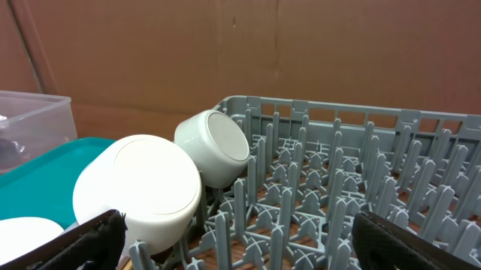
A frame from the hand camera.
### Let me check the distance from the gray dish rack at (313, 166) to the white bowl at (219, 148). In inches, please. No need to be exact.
About 8 inches.

